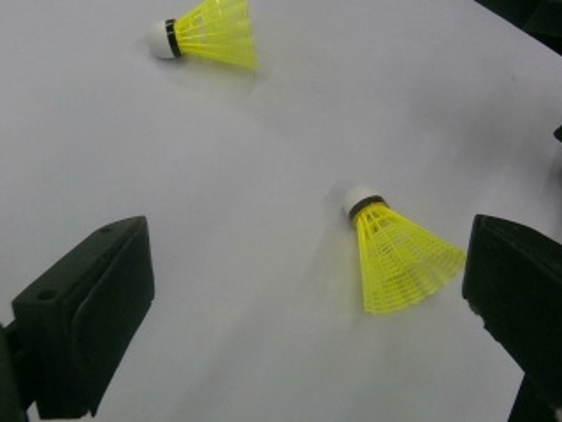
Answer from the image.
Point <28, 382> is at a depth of 6 centimeters.
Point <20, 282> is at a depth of 20 centimeters.
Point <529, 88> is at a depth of 38 centimeters.
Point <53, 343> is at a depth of 6 centimeters.
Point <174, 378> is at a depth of 20 centimeters.
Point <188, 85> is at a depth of 29 centimeters.
